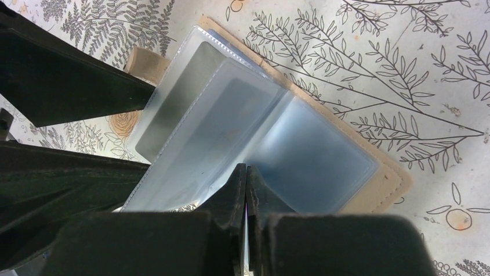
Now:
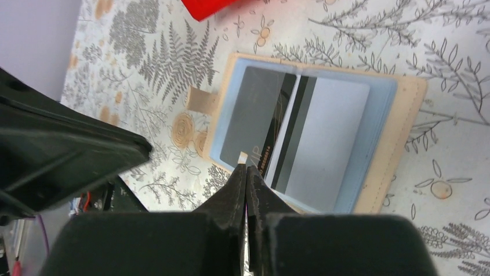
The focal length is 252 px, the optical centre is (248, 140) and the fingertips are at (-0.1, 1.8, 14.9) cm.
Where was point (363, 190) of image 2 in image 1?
[361, 202]
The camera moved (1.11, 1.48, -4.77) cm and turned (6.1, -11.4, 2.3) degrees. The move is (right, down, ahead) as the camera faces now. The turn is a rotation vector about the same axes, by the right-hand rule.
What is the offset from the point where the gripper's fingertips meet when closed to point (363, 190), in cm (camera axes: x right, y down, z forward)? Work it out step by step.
Same point in image 1: (361, 202)
Lens distortion: small
Corrected for the turn = (361, 202) rotated by (-6.1, 11.4, -2.3) degrees = (437, 235)
Shift in x = 437 − 363 = 74 px
Pixels from centre = 437 − 248 = 189 px
Depth = (focal length × move right − pixels from centre × move ahead) ÷ shift = (252 × 1.11 − 189 × (-4.77)) ÷ 74 = (279.72 − (-901.53)) ÷ 74 = 1181.25 ÷ 74 = 16.0 cm
Right of the camera ≈ 7.4 cm
Down from the camera ≈ 3.2 cm
Offset = (right, down, depth) − fingertips = (7.4, 3.2, 16.0) − (-0.1, 1.8, 14.9) = (7.5, 1.4, 1.1) cm
Would the fingertips close on that exact spot? no
